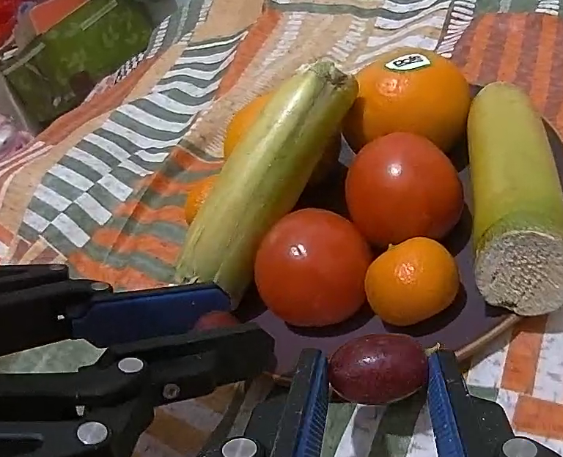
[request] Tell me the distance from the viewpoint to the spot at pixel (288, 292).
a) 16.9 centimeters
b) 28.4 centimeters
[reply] a) 16.9 centimeters
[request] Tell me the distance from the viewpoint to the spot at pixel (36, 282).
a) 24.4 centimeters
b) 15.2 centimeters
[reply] b) 15.2 centimeters
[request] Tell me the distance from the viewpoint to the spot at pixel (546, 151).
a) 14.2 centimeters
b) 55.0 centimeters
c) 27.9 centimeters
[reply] a) 14.2 centimeters
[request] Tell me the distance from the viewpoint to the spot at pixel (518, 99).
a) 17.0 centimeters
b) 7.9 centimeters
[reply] a) 17.0 centimeters
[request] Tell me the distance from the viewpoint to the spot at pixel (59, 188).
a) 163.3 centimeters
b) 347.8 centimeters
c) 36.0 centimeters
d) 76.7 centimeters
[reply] c) 36.0 centimeters
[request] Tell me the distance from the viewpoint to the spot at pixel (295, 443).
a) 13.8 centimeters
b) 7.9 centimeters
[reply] b) 7.9 centimeters
